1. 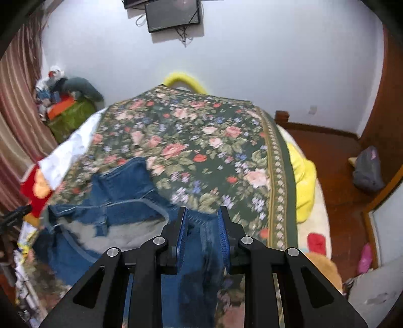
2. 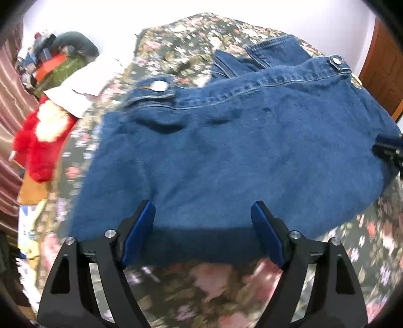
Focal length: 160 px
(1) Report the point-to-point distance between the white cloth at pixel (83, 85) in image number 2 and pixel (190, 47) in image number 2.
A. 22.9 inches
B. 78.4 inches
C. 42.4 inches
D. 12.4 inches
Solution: D
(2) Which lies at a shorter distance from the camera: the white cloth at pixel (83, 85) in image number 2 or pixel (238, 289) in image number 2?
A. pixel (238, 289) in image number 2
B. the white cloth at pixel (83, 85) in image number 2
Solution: A
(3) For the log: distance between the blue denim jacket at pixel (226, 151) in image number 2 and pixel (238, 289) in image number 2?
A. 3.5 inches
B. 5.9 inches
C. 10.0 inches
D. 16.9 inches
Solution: B
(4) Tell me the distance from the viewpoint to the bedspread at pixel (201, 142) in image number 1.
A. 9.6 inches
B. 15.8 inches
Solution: B
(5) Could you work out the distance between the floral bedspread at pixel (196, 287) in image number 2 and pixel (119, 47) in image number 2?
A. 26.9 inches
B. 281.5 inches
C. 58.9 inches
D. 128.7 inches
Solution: A
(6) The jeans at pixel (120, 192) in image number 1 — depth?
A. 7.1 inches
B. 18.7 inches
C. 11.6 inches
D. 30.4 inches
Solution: C
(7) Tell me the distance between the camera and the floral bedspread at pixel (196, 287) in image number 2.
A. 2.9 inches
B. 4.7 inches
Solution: B
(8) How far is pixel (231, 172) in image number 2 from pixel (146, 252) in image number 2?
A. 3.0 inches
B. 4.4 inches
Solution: B
